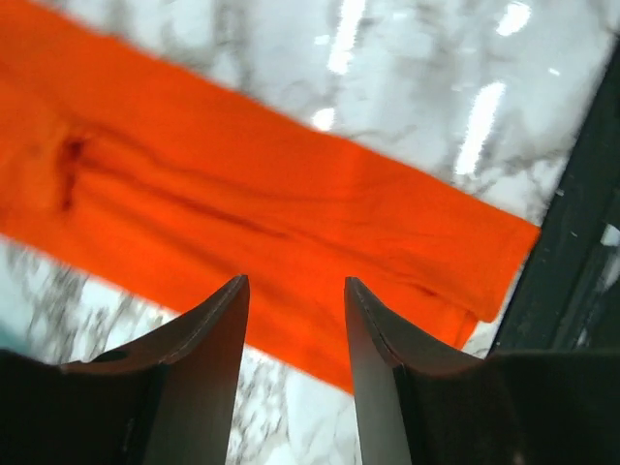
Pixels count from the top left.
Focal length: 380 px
camera depth of the surface at (341, 368) (centimeters): 34.9
the surface at (485, 153) observed depth (centimeters): 31.5
the surface at (312, 296) z-depth (centimeters): 33.9
camera-to-surface at (426, 46) distance (centimeters): 30.9
the surface at (368, 186)–the surface at (341, 368) distance (centimeters): 16.7
lens-to-surface at (356, 172) distance (centimeters): 32.4
the surface at (396, 61) depth value (centimeters): 31.3
